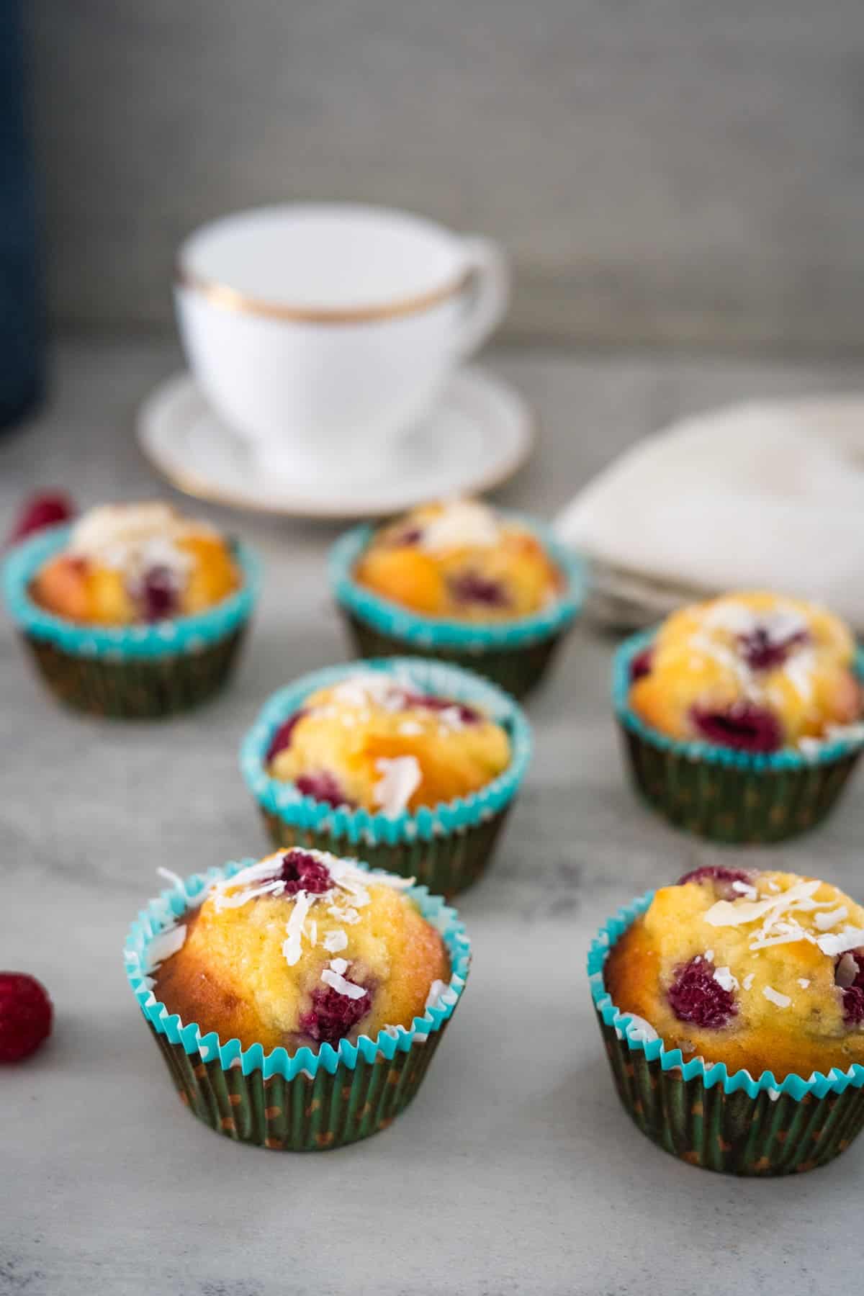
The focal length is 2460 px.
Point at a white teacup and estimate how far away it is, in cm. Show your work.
Pixel: (330, 325)
Endpoints: (186, 349), (507, 297)
Apparent span = sqrt((507 - 186)^2 + (349 - 297)^2) = 325 px
True span ≈ 10.5 cm
Distance = focal length * true span / apparent span = 2460 * 10.5 / 325 = 79.5 cm
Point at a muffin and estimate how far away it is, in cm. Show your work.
Pixel: (297, 996)
Endpoints: (134, 991), (457, 996)
Apparent span = sqrt((457 - 134)^2 + (996 - 991)^2) = 323 px
True span ≈ 7.3 cm
Distance = focal length * true span / apparent span = 2460 * 7.3 / 323 = 55.6 cm
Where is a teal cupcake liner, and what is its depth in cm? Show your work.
Pixel: (303, 1075)
Endpoints: (147, 1023), (425, 1069)
Apparent span = sqrt((425 - 147)^2 + (1069 - 1023)^2) = 282 px
True span ≈ 6.3 cm
Distance = focal length * true span / apparent span = 2460 * 6.3 / 282 = 55.0 cm
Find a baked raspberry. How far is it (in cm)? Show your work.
Pixel: (740, 726)
Endpoints: (690, 716), (781, 734)
Apparent span = sqrt((781 - 690)^2 + (734 - 716)^2) = 93 px
True span ≈ 2.5 cm
Distance = focal length * true span / apparent span = 2460 * 2.5 / 93 = 66.1 cm
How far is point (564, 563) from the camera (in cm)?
74.6
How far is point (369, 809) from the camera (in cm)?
62.1
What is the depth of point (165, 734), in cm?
70.8
